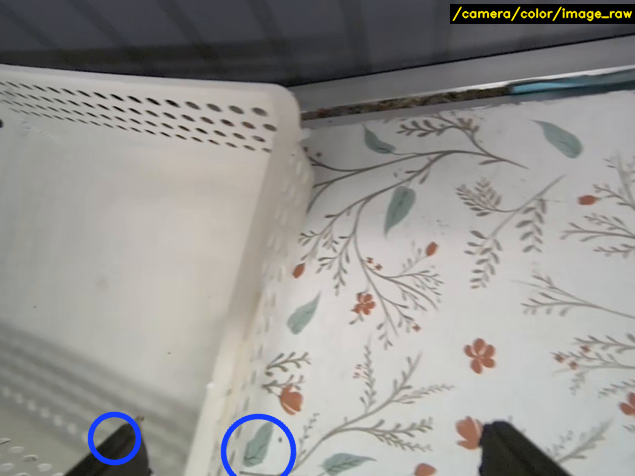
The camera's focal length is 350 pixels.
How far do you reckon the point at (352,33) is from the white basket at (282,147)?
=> Around 121 millimetres.
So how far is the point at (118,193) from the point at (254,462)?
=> Around 225 millimetres.
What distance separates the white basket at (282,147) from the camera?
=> Around 167 millimetres.
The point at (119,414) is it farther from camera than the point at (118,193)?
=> No.
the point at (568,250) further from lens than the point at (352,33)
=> No.
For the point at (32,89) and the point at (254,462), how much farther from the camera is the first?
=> Around 34 millimetres.
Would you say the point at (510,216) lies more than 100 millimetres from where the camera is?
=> Yes.
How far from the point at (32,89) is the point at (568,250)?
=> Around 372 millimetres.
